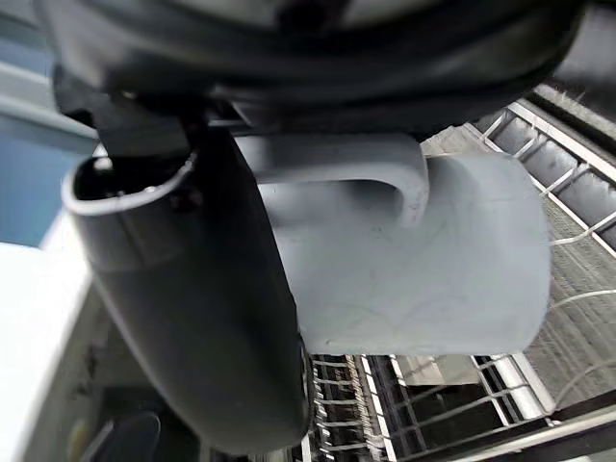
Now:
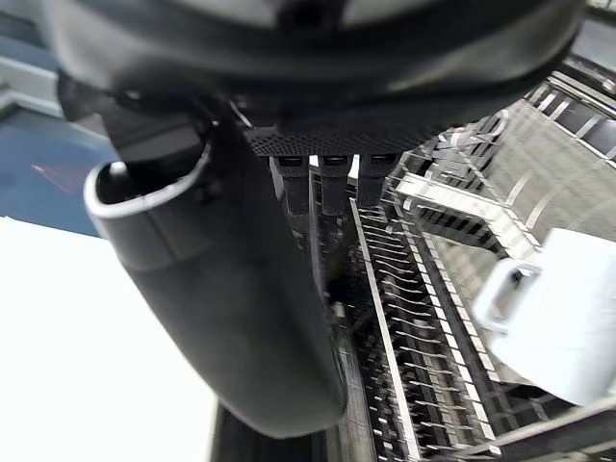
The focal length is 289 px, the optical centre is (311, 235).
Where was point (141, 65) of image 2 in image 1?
on the gripper
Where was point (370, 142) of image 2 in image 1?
on the gripper
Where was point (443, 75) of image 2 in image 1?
on the gripper
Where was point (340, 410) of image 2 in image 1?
on the gripper
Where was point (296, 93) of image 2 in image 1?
on the gripper
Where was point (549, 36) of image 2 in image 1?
on the gripper
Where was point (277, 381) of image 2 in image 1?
on the gripper
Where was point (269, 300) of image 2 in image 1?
on the gripper
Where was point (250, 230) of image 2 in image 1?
on the gripper
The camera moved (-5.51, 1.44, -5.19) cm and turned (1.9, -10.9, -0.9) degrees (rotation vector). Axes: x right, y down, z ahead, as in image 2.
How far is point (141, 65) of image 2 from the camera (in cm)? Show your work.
Match in image 1: it moves with the camera, so can't triangulate
Depth ≈ 4.3 cm
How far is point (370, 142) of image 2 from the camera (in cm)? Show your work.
Match in image 1: it moves with the camera, so can't triangulate
Depth ≈ 7.9 cm
